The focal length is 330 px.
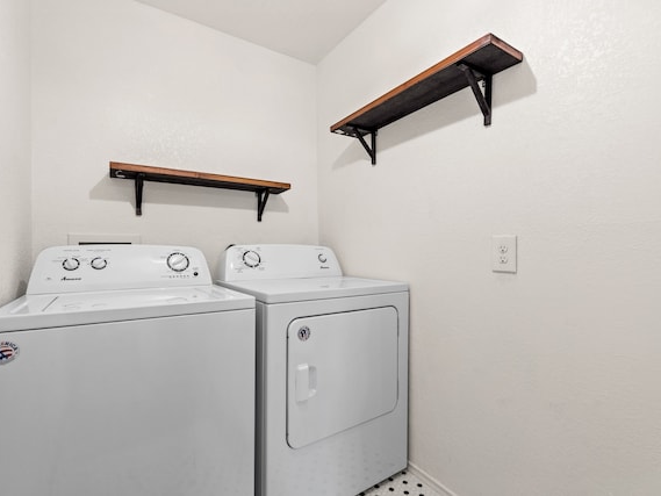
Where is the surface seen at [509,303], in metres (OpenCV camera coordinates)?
(0.63, 0.20, 1.17)

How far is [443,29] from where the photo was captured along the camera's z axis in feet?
4.60

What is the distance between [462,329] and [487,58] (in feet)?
3.23

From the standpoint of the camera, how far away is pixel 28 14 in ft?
4.74

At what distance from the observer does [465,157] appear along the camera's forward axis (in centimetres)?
131

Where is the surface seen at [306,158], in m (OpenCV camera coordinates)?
(-0.17, -0.61, 2.25)

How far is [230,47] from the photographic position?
1964 millimetres

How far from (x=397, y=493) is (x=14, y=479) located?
1318 millimetres

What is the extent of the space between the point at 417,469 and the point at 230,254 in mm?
1338

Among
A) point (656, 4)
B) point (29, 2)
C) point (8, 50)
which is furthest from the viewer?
point (29, 2)

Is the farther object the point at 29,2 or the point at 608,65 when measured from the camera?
the point at 29,2

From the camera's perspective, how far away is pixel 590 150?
97cm

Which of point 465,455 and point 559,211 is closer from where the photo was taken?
point 559,211

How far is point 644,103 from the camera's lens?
34.4 inches

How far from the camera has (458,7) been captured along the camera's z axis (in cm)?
134

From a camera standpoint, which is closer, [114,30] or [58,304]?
[58,304]

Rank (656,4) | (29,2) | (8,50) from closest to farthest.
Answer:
(656,4) → (8,50) → (29,2)

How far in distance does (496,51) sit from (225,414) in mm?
1476

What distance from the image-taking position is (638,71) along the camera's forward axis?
2.90 ft

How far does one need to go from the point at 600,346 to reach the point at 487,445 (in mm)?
566

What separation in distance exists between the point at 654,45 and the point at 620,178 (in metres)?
0.33

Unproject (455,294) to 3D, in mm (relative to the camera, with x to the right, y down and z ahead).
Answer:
(510, 189, 1345)

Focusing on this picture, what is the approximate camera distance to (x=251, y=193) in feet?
6.71
